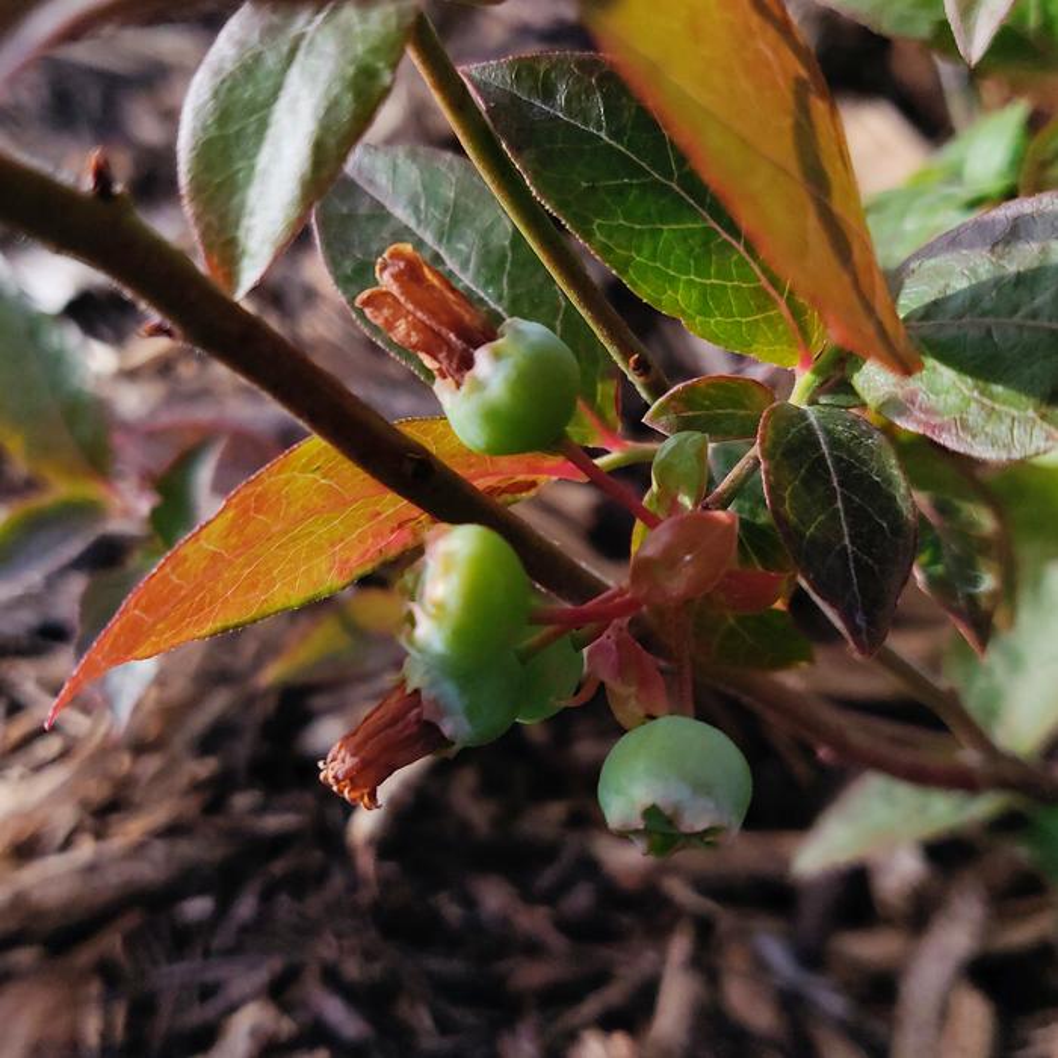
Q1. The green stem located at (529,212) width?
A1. roughly 0.2 centimetres

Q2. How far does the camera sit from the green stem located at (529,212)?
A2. Estimated at 11.7 centimetres.

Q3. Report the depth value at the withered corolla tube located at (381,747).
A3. Its depth is about 10.2 centimetres.

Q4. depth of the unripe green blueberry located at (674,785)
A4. 10.3 centimetres from the camera.

